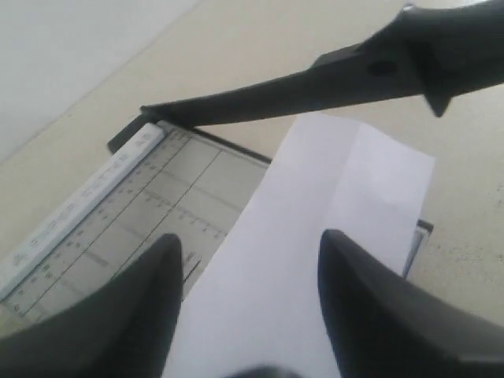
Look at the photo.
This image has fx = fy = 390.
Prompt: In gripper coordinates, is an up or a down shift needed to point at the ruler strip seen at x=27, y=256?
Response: down

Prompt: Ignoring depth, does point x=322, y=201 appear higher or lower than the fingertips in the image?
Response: higher

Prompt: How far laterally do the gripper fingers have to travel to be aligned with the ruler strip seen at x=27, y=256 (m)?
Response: left 0.147 m

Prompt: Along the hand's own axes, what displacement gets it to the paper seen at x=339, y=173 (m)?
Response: right 0.061 m; down 0.025 m; forward 0.154 m

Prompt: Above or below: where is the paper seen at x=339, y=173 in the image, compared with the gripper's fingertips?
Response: above

